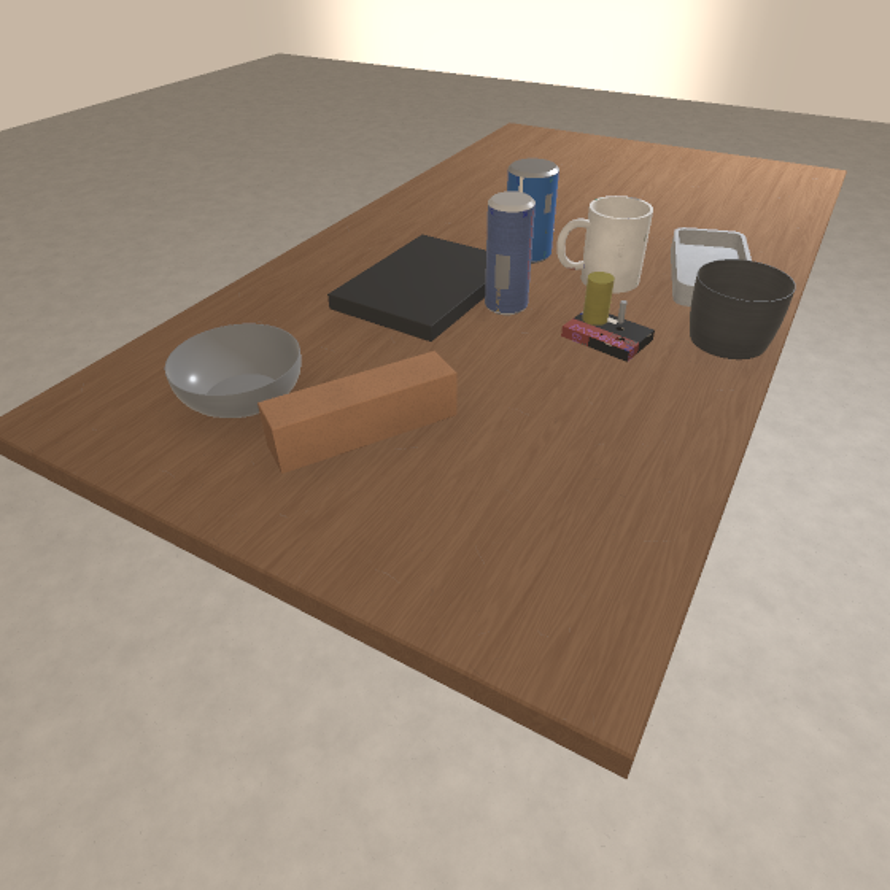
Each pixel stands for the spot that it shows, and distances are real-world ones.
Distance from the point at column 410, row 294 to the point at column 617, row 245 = 25.8 cm
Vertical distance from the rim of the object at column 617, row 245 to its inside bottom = 9.0 cm
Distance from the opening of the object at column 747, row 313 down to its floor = 6.9 cm
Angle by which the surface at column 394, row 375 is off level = 0 degrees
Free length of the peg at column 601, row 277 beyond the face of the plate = 5.2 cm
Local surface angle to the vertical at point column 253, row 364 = 52 degrees
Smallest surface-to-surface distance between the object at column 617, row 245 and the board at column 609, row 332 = 6.8 cm
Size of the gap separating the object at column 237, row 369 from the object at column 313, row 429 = 2.4 cm
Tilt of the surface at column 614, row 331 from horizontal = 3 degrees
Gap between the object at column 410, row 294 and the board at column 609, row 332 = 12.1 cm
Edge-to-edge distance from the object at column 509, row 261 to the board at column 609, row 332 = 6.5 cm
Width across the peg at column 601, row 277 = 2.9 cm
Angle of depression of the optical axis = 40 degrees
